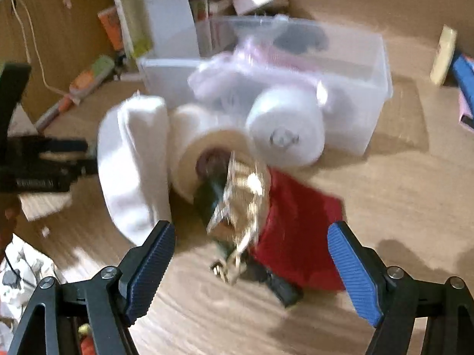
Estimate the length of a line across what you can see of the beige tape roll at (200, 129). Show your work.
Physical size: about 5.5 cm
Edge pixels: (169, 168), (230, 115)
Size in pixels = sqrt((230 - 169)^2 + (168 - 115)^2) = 81 px
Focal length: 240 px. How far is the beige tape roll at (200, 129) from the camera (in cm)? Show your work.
Distance from the camera = focal length * physical size / size in pixels = 240 * 5.5 / 81 = 16.3 cm
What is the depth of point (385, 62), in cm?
18.4
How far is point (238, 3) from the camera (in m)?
0.33
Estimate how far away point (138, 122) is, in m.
0.12
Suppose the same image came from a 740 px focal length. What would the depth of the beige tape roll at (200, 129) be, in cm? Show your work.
Distance from the camera = focal length * physical size / size in pixels = 740 * 5.5 / 81 = 50.2 cm
